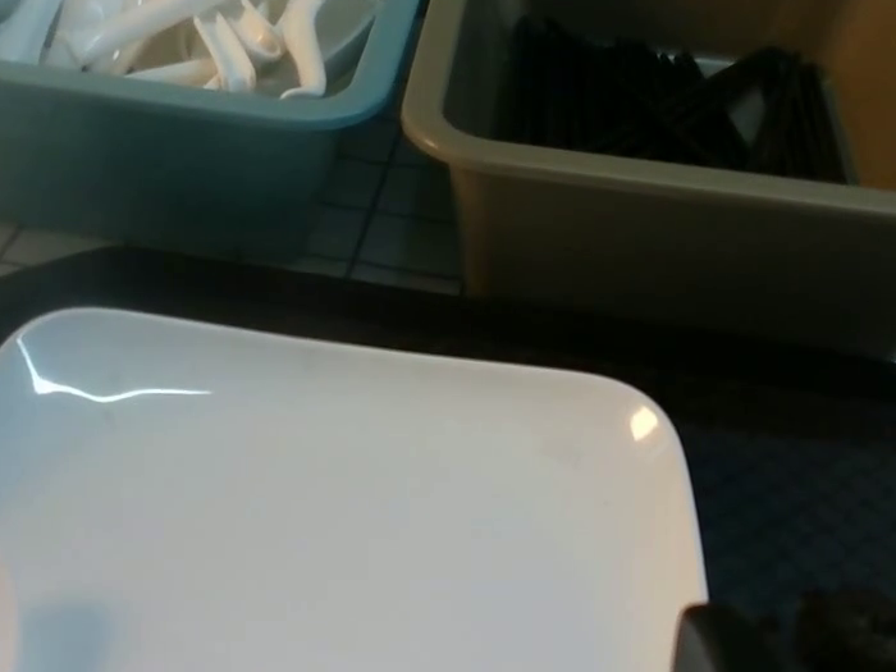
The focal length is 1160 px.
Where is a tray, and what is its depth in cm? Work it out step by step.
Position in the image: (291, 513)
Opposite edges: (7, 565), (702, 571)
Apparent span = sqrt((702 - 7)^2 + (571 - 565)^2) = 695 px
Physical span: about 21.4 cm
Distance from the camera = focal length * physical span / apparent span = 1160 * 21.4 / 695 = 35.7 cm
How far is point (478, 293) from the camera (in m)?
0.457
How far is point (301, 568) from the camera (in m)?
0.367
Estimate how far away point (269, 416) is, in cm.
40.7
